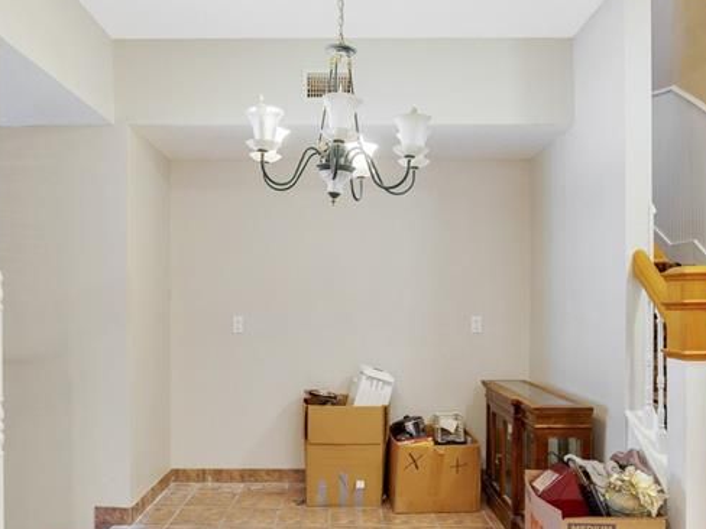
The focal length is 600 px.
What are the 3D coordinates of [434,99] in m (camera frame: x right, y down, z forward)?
(0.47, -0.93, 3.57)

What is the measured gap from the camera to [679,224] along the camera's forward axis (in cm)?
424

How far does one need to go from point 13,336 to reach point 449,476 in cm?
267

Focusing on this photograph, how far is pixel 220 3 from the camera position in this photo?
125 inches

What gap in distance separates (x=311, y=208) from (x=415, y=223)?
74cm

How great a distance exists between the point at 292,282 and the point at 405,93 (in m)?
1.50

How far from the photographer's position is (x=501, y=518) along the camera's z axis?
132 inches

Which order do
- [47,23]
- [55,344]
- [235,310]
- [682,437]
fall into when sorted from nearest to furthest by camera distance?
[682,437] → [47,23] → [55,344] → [235,310]

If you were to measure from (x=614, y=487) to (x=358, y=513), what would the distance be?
5.63 feet

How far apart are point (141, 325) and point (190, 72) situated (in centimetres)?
150

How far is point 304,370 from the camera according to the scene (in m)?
4.22

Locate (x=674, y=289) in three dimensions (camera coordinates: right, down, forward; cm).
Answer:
(126, 11, 235)

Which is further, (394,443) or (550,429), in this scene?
(394,443)

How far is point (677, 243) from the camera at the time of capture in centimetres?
426

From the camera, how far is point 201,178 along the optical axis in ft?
14.1

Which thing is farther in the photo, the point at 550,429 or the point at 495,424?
the point at 495,424

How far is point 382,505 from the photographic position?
3.69 m

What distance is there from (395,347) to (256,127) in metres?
2.39

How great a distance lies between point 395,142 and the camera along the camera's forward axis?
3.83 metres

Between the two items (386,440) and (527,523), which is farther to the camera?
(386,440)

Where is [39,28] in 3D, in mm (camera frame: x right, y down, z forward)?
(-1356, -1008, 2738)

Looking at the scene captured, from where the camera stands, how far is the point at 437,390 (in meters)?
4.22

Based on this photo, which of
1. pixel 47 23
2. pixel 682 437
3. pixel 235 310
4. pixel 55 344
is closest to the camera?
pixel 682 437
